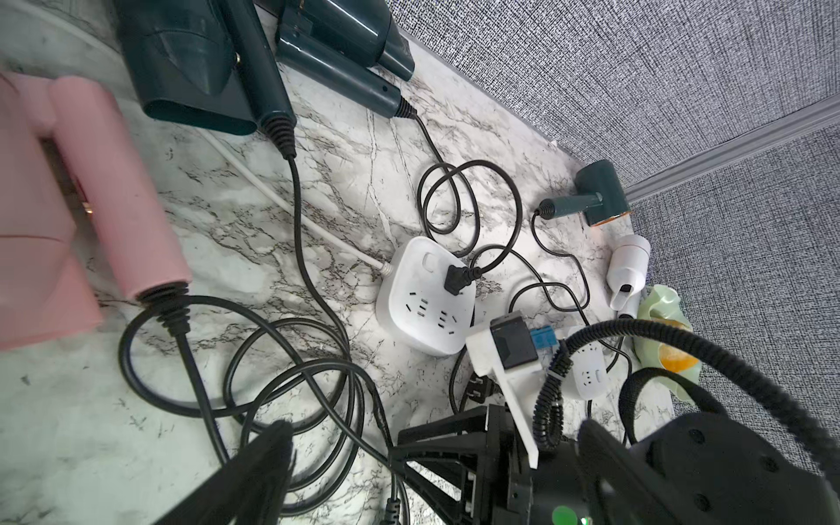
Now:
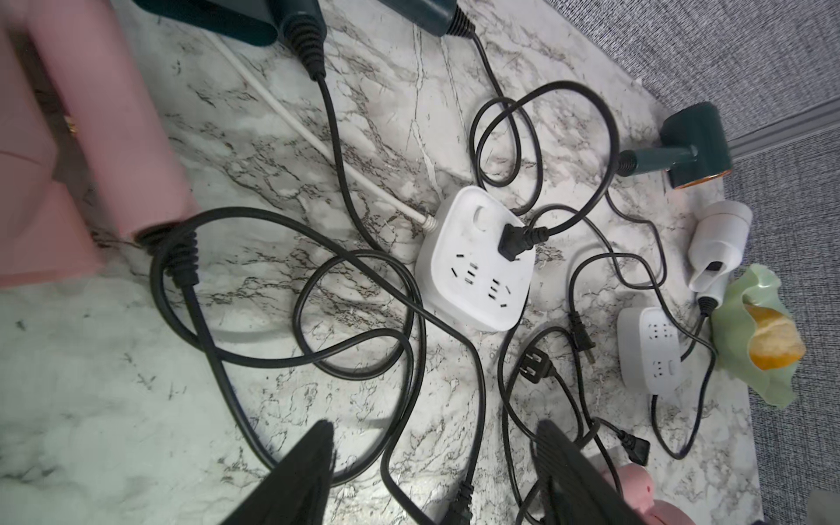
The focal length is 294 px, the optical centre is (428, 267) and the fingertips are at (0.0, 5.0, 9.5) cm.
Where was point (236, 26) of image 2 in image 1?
[223, 124]
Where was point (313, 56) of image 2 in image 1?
[286, 142]
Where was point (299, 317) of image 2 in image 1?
[275, 356]
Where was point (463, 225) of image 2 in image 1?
[414, 269]
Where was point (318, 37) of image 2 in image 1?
[289, 128]
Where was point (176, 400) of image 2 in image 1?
[164, 438]
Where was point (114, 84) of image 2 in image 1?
[125, 175]
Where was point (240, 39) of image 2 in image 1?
[225, 131]
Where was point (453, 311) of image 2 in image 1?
[409, 340]
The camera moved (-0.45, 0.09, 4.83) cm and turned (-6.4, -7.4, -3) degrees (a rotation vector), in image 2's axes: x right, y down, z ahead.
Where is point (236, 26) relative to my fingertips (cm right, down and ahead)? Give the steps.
Same point in image 1: (223, 124)
Lens distortion: small
Without the rotation = (223, 124) rotated by (6.4, 7.4, 3) degrees = (273, 84)
Parallax in y = 84 - 26 = 58 px
Pixels from centre = 84 - 267 = -183 px
Depth = (focal length · move down - pixels from centre · move ahead) / parallax = (294 · 0.09 - (-183) · 4.83) / 58 = (26.46 - (-883.89)) / 58 = 910.35 / 58 = 15.7 cm
Right of the camera ≈ -10.4 cm
Down from the camera ≈ -12.1 cm
From the fingertips = (right, down, depth) - fingertips = (-10.4, -12.1, 15.7) - (0.0, 5.0, 9.5) = (-10.4, -17.1, 6.2) cm
Between the fingers? no
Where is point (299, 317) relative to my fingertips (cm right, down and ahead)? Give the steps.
Same point in image 1: (275, 356)
Lens distortion: small
Without the rotation = (275, 356) rotated by (6.4, 7.4, 3) degrees = (320, 311)
Parallax in x = 320 - 299 = 21 px
Pixels from centre = 320 - 428 = -108 px
Depth = (focal length · move right - pixels from centre · move ahead) / parallax = (294 · (-0.45) - (-108) · 4.83) / 21 = (-132.3 - (-521.64)) / 21 = 389.34 / 21 = 18.5 cm
Right of the camera ≈ -8.2 cm
Down from the camera ≈ 3.0 cm
From the fingertips = (right, down, depth) - fingertips = (-8.2, 3.0, 18.5) - (0.0, 5.0, 9.5) = (-8.2, -2.0, 9.0) cm
Between the fingers? no
